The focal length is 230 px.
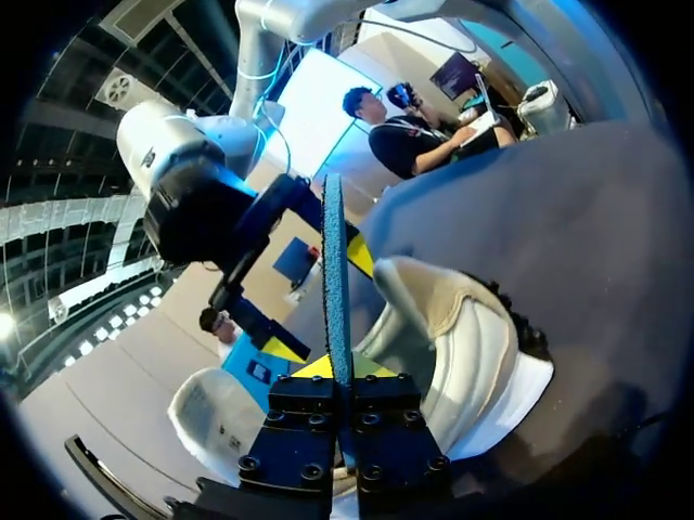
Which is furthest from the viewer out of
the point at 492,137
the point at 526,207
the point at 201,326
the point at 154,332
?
the point at 154,332

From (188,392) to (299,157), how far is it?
2.071 metres

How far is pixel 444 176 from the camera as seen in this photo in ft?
1.539

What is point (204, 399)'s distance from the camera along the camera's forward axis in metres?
0.094

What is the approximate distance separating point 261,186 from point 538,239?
239.5cm

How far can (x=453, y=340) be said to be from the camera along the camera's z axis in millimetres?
74

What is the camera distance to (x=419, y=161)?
1.123 m

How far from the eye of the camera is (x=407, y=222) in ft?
1.625

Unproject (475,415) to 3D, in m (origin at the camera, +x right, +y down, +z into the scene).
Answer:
(0.053, 0.061, 0.067)

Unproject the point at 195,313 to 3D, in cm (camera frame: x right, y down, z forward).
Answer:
(-168.0, 54.5, 214.5)

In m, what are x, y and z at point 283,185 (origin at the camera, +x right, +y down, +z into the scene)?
(-0.045, -0.058, 0.157)

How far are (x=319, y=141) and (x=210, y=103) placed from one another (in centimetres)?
412.4

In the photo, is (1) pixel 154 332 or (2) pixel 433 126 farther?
(1) pixel 154 332

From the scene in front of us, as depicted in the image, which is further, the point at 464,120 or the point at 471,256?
the point at 464,120

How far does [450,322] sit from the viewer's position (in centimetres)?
7.6

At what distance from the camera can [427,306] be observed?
0.082m

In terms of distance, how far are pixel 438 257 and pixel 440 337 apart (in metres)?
0.245

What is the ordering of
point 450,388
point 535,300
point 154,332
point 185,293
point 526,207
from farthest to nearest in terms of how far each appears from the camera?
point 185,293 > point 154,332 > point 526,207 > point 535,300 > point 450,388

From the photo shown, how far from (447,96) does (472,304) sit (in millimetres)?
2766

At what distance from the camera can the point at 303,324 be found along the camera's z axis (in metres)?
0.692

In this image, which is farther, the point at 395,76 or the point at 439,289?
the point at 395,76

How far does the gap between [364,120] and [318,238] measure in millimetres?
1388

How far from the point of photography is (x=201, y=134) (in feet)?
0.546
